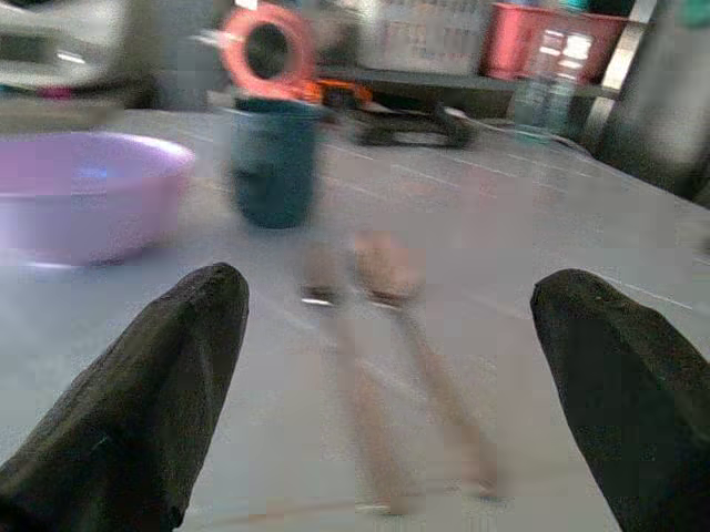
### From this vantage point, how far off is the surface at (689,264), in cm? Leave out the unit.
38.6

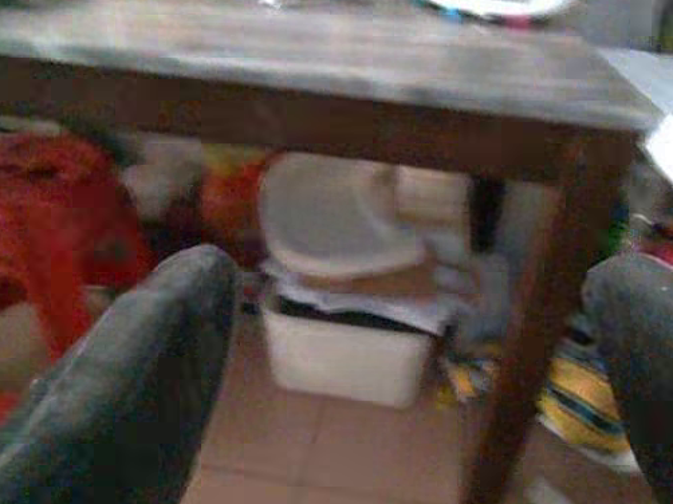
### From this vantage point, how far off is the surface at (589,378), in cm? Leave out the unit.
80.9

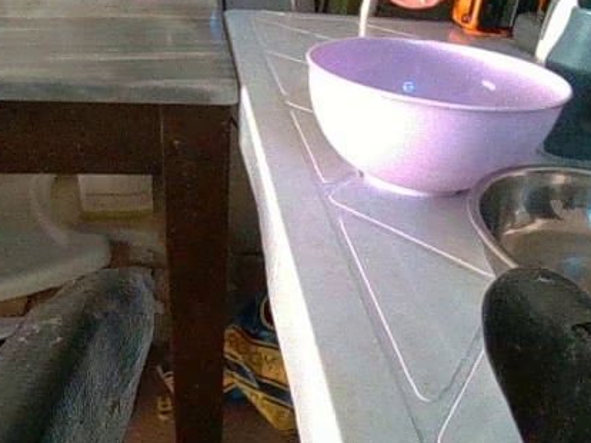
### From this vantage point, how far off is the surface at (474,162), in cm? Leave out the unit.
28.1

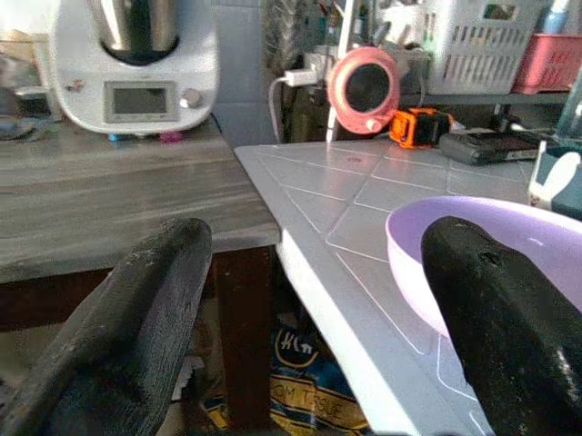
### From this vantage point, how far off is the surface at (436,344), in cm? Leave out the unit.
22.7

